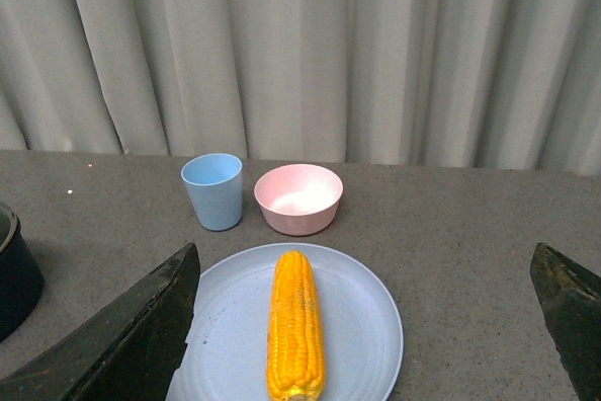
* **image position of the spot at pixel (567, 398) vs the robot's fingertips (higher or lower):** lower
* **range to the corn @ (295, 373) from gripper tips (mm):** 261
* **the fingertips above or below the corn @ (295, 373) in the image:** above
